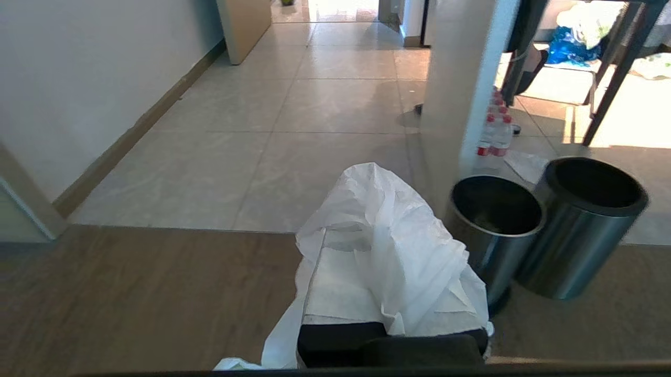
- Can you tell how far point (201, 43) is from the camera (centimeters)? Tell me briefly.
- Looks like 214 centimeters.
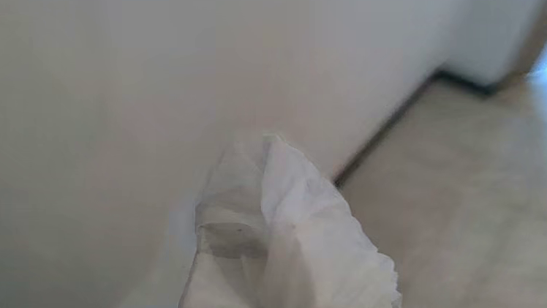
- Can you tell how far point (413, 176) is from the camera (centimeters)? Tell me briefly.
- Looks like 124 centimeters.
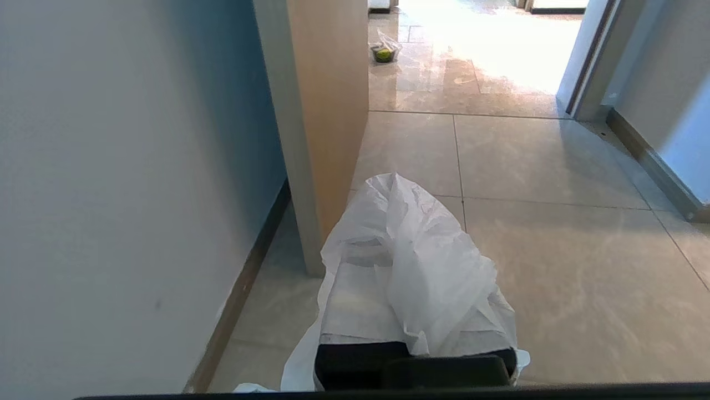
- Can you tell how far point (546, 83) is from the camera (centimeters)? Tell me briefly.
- Looks like 194 centimeters.
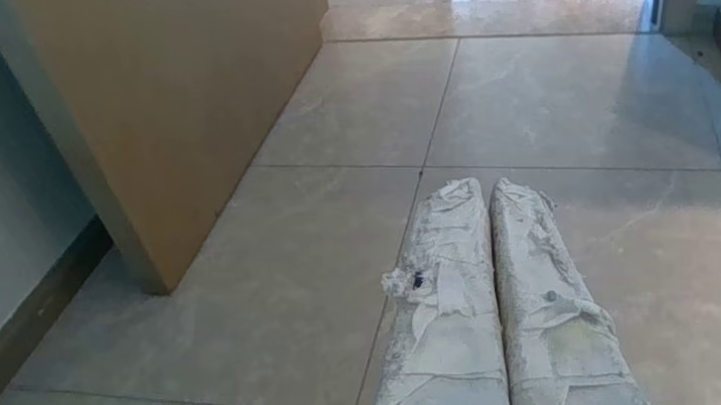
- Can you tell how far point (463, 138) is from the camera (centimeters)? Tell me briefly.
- Looks like 143 centimeters.
